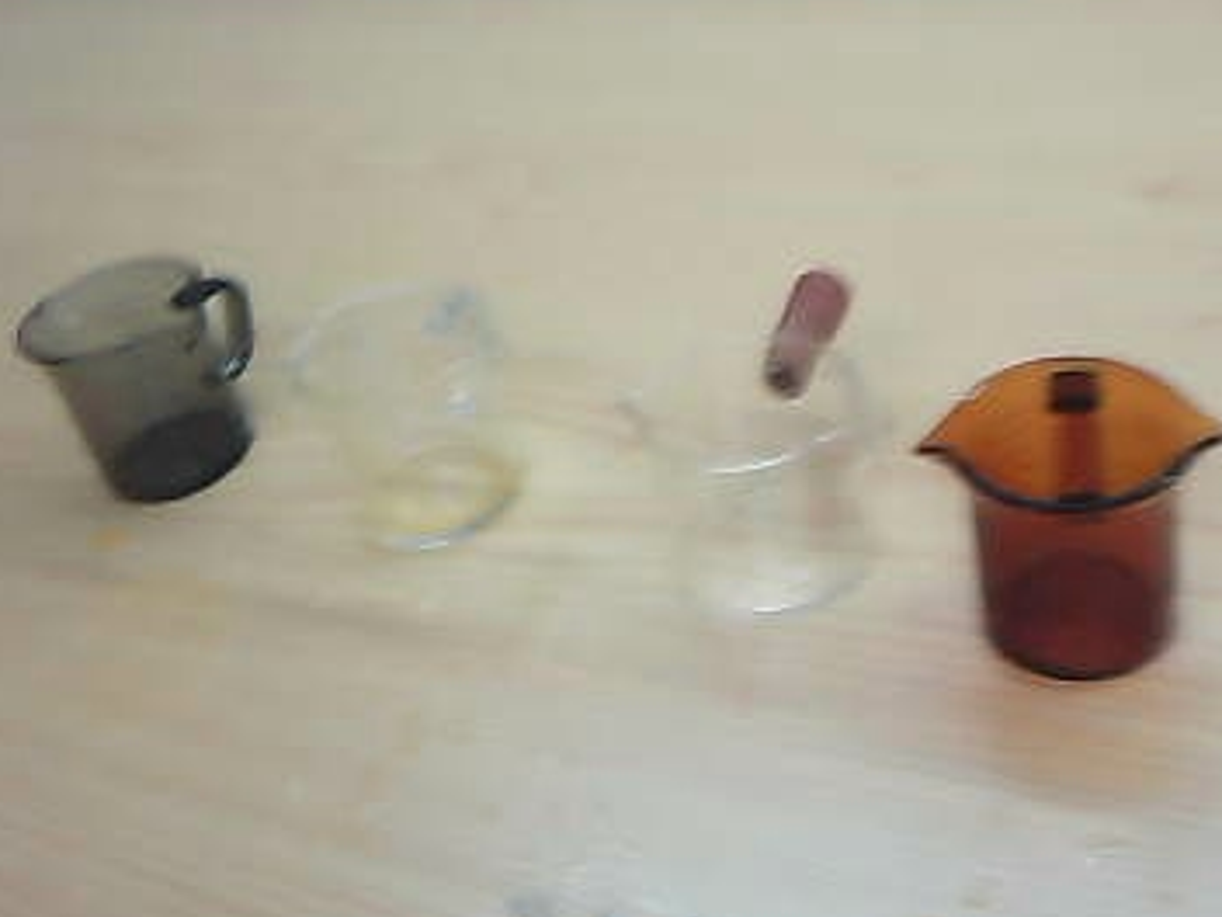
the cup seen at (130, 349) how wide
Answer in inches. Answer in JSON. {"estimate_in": 2.6}
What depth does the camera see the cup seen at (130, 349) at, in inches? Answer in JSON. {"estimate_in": 19.4}
